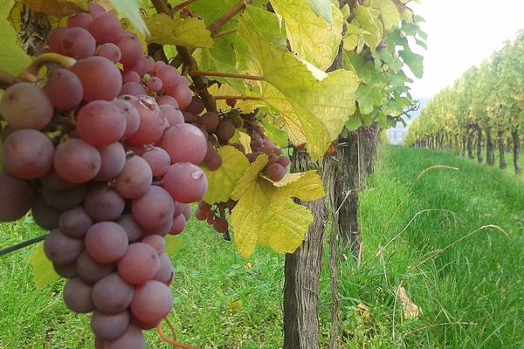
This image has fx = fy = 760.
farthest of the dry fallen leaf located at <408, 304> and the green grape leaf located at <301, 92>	dry fallen leaf
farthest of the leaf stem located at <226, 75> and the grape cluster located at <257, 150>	grape cluster
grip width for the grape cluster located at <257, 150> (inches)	3
